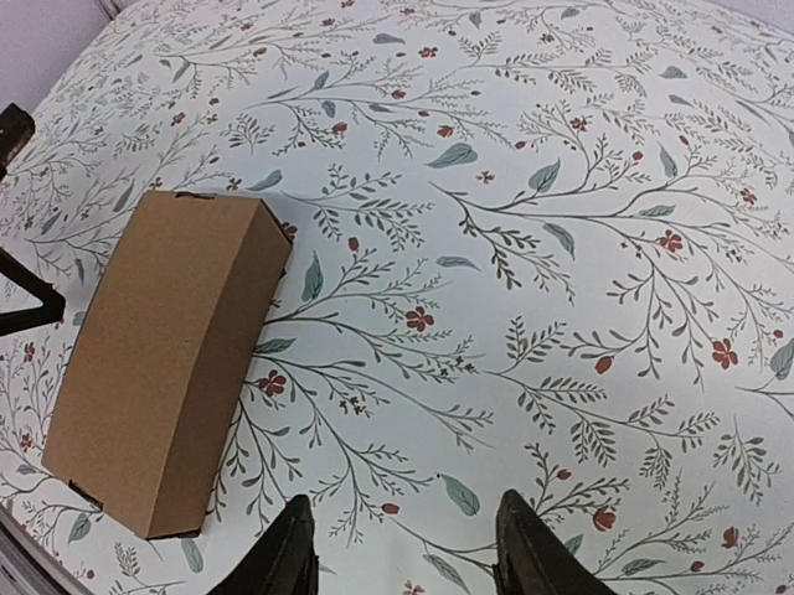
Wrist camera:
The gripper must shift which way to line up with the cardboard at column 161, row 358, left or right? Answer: Easy: left.
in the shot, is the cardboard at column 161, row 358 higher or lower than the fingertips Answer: The cardboard at column 161, row 358 is higher in the shot.
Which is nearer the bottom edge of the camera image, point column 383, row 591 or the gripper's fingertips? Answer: Point column 383, row 591 is nearer the bottom of the camera image than the gripper's fingertips.
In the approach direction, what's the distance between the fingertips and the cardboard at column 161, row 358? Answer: Something like 90 millimetres.
